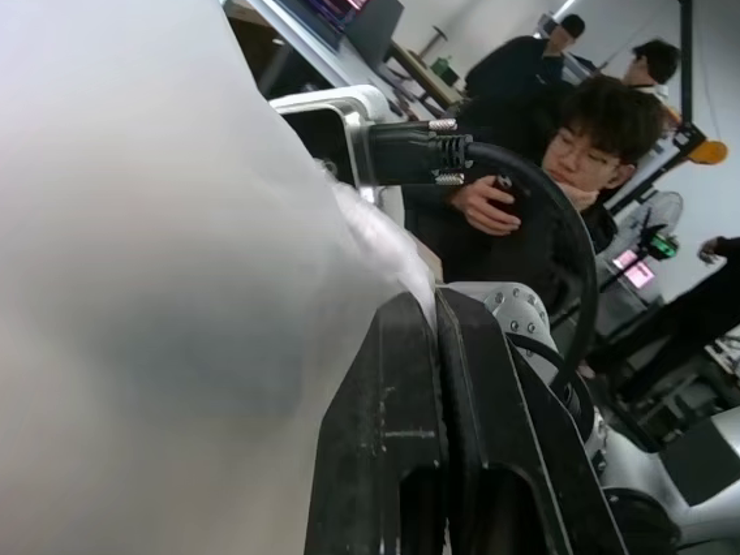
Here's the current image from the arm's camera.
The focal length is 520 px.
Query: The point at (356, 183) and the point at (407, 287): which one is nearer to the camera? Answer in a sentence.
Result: Of the point at (356, 183) and the point at (407, 287), the lower depth value goes to the point at (407, 287).
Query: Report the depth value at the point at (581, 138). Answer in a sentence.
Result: From the viewpoint of this photo, the point at (581, 138) is 911 millimetres away.
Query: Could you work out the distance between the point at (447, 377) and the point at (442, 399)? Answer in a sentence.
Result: The direct distance between the point at (447, 377) and the point at (442, 399) works out to 4 millimetres.
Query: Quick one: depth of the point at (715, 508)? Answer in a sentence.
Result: The camera sees the point at (715, 508) at a depth of 279 millimetres.
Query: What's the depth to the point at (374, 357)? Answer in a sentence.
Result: By my estimate, the point at (374, 357) is 75 millimetres from the camera.
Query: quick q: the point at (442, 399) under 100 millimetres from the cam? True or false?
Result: True
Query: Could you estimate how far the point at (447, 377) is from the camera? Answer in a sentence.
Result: The distance from the camera to the point at (447, 377) is 70 millimetres.
